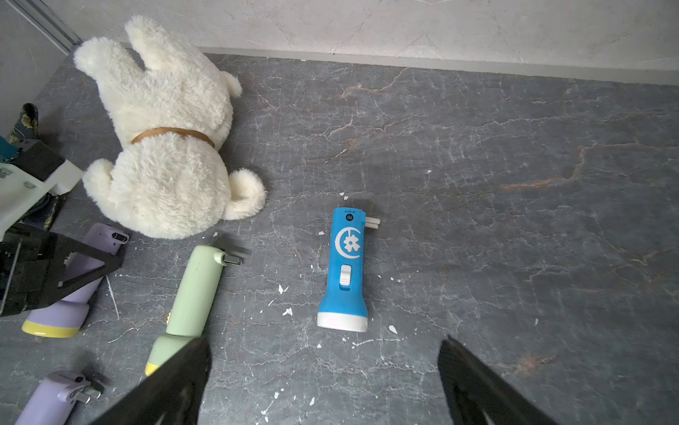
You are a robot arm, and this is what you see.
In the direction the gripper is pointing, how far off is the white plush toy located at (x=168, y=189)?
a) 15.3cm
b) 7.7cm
a)
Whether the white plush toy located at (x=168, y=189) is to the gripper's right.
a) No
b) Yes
a)
